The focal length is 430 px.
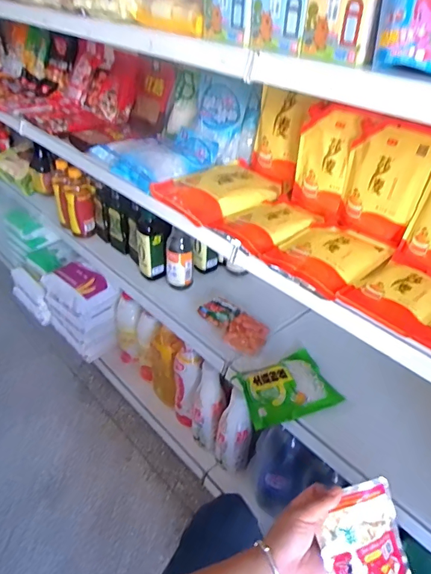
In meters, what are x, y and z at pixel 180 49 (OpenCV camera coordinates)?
(-0.056, -0.379, 0.682)

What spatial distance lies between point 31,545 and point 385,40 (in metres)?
1.359

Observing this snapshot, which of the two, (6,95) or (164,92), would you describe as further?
(6,95)

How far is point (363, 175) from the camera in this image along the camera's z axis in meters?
0.729

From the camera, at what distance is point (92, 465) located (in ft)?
4.362

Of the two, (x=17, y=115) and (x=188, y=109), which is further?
(x=17, y=115)

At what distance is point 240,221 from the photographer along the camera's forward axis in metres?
0.784

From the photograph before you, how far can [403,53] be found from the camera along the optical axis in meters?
0.461

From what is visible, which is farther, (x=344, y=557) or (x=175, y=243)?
(x=175, y=243)

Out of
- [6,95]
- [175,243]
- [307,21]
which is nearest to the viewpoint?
[307,21]

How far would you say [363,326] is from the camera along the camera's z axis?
0.584m

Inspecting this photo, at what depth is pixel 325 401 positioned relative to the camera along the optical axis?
854 millimetres

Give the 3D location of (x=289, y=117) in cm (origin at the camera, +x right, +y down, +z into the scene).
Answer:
(15.1, -34.8, 87.9)

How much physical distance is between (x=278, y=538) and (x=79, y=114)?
134.0 cm

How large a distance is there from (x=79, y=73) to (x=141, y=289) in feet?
2.631

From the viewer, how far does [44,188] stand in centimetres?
162.6

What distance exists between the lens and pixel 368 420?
98.6cm

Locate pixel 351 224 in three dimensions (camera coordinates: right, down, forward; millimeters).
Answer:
(248, -115, 782)

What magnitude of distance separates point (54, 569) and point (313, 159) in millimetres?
1175

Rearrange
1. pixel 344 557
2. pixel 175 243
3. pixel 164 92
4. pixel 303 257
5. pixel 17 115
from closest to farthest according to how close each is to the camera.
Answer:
pixel 344 557, pixel 303 257, pixel 175 243, pixel 164 92, pixel 17 115

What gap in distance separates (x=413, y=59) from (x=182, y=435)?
1.130m

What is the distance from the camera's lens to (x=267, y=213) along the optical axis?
802 mm

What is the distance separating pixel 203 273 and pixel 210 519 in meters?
0.637
